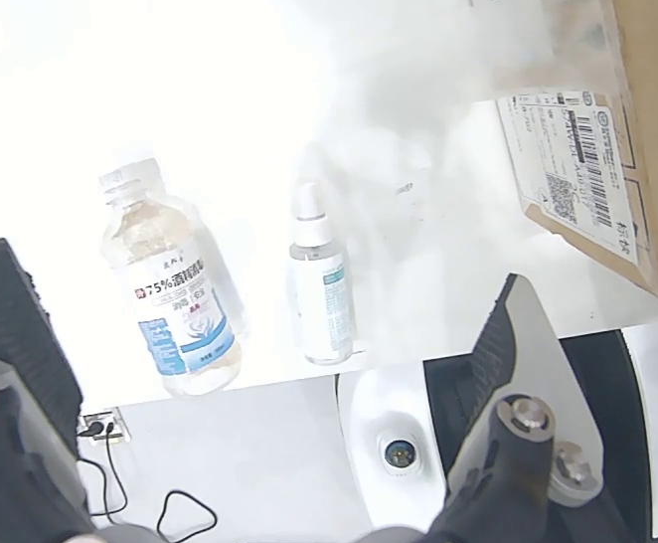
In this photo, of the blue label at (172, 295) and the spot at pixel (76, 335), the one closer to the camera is the blue label at (172, 295).
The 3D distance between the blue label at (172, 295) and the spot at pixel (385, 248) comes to 6.5 inches.
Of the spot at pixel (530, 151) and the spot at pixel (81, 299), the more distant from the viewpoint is the spot at pixel (81, 299).
